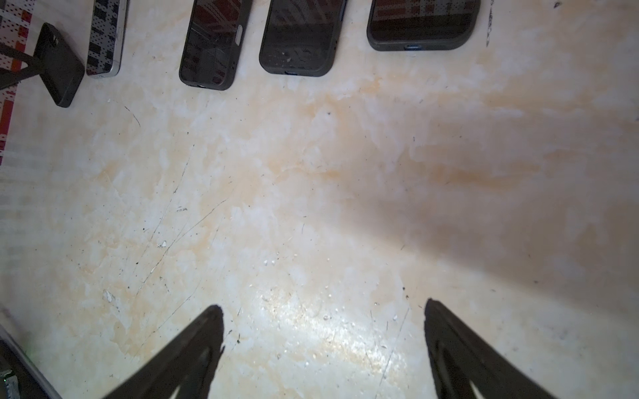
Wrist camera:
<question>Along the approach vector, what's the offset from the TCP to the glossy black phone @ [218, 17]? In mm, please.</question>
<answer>226</answer>
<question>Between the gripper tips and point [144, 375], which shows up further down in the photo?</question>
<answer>Point [144, 375].</answer>
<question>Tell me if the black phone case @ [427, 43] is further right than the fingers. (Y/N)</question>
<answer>Y.</answer>
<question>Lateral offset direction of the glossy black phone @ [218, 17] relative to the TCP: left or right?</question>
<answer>left</answer>
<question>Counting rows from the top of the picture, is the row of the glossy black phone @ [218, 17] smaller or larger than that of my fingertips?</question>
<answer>Smaller.</answer>
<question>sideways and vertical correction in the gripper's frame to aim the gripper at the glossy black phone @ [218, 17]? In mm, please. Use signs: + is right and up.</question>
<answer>[-106, 138]</answer>
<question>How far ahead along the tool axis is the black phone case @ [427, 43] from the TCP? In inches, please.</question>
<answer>4.9</answer>
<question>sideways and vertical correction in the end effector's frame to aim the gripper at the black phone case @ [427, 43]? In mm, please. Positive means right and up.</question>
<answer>[76, 106]</answer>
